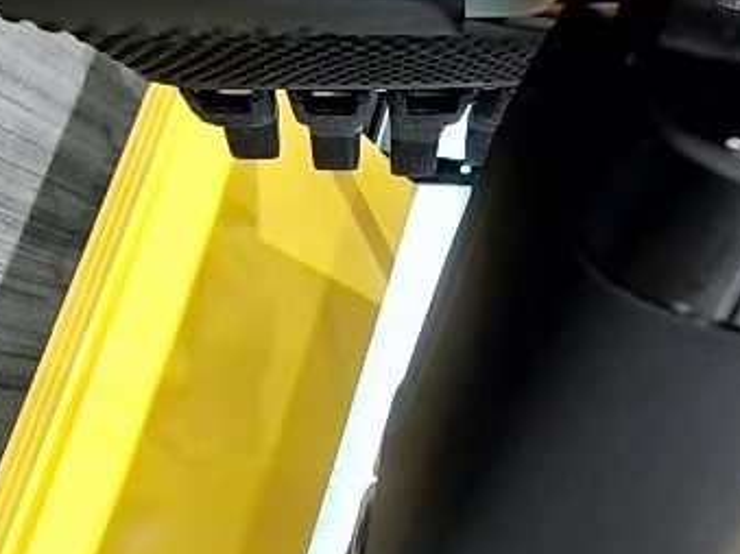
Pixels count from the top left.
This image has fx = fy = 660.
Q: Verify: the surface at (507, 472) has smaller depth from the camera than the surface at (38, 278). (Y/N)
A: Y
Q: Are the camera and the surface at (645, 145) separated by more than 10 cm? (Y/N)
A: N
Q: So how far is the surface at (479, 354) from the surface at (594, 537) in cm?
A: about 2.8 cm
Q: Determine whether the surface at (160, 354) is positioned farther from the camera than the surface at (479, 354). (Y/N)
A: Y
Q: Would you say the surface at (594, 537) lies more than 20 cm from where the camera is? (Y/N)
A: N
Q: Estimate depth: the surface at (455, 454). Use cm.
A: about 8.8 cm
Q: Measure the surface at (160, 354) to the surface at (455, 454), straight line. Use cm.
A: about 61.2 cm
